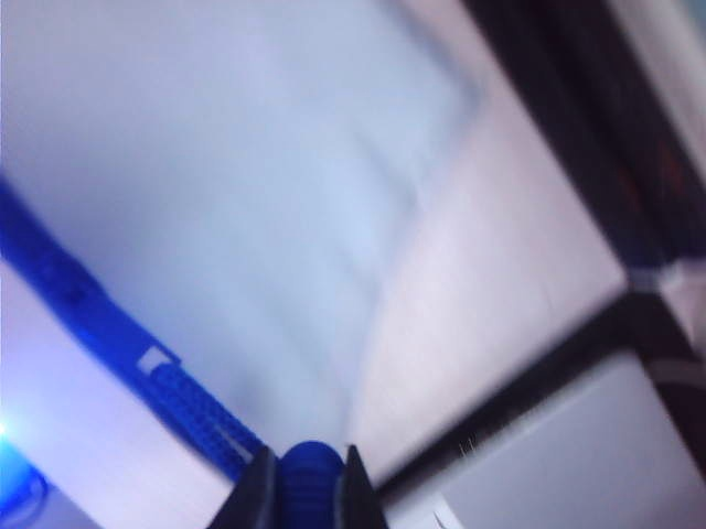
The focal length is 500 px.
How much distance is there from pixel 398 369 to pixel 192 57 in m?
0.194

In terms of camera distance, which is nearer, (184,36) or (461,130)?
(184,36)

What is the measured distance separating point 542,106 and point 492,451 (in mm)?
185

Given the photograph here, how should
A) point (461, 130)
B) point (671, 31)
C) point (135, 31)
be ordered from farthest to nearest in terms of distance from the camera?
point (461, 130) > point (135, 31) > point (671, 31)

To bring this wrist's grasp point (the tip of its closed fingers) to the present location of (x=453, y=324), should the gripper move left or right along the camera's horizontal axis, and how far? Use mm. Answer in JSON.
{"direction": "right", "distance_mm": 63}

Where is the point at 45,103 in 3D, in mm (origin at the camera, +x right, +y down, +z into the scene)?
(-147, -75, 237)

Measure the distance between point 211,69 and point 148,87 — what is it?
31 millimetres

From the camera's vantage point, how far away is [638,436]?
0.923 ft

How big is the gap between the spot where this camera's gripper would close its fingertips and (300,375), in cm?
18.1

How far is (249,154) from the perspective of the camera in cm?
25.5

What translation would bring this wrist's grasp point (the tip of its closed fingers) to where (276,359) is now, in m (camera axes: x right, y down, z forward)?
(-0.036, 0.015, 0.174)

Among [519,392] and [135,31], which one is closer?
[135,31]

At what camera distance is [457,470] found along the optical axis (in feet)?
0.878

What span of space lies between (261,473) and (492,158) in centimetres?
23.3

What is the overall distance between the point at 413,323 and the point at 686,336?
0.173 meters

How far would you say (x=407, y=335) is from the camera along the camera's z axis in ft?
0.922

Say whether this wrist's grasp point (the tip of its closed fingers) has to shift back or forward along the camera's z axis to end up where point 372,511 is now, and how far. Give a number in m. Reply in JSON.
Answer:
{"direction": "back", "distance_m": 0.020}

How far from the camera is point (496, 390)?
0.293 meters

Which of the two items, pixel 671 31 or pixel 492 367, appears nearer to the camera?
pixel 671 31

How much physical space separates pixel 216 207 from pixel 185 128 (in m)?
0.041

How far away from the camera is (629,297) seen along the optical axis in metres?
0.300

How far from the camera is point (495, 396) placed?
0.293 metres

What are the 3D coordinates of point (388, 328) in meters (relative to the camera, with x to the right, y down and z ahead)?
(0.016, 0.037, 0.279)

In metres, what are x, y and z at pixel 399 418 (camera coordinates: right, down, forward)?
(0.023, 0.089, 0.286)

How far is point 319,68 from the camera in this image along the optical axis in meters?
0.255

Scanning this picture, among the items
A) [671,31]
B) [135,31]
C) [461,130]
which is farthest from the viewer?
[461,130]

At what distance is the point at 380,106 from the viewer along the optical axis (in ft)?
0.862
